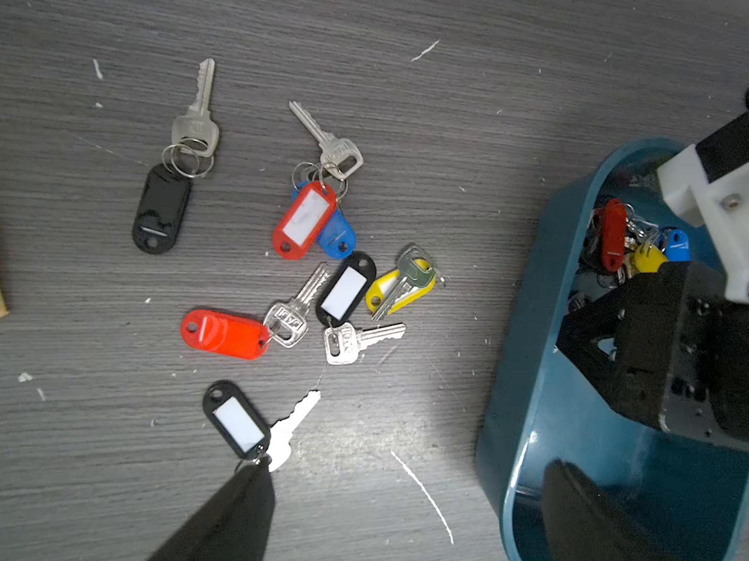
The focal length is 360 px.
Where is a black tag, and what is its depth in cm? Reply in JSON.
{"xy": [166, 188], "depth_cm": 20.0}
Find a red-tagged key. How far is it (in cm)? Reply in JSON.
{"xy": [315, 206], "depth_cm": 21.0}
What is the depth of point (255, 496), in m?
0.087
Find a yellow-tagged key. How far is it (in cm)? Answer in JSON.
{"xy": [376, 294], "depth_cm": 22.9}
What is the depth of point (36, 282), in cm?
19.1
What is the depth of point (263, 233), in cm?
21.5
